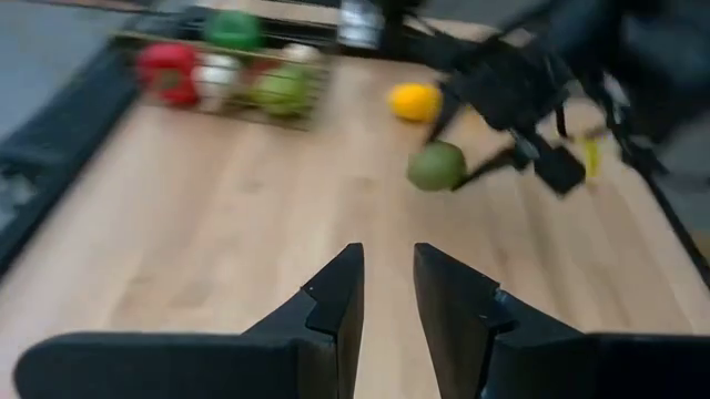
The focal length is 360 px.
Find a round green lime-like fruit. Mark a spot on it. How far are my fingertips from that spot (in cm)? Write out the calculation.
Where the fingertips would meet: pixel (391, 266), depth ≈ 11.0 cm
Round green lime-like fruit: pixel (437, 165), depth ≈ 33.9 cm
Forward = object depth − fingertip depth = 33.9 − 11.0 = 22.9 cm
Right of the fingertips ≈ 6.5 cm
Down from the fingertips ≈ -5.4 cm
Total distance = √(forward² + right² + down²) = √(22.9² + 6.5² + (-5.4)²) = 24.4 cm
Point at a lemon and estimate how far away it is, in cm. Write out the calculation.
Location: (415, 98)
Opposite edges: (414, 83), (414, 121)
Size in the image = 121 − 83 = 38 px
True size ≈ 5.3 cm
Distance = focal length × true size / size in the image = 360 × 5.3 / 38 = 50.2 cm
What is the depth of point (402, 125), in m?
0.532
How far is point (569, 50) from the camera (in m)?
0.272
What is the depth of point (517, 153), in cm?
30.8
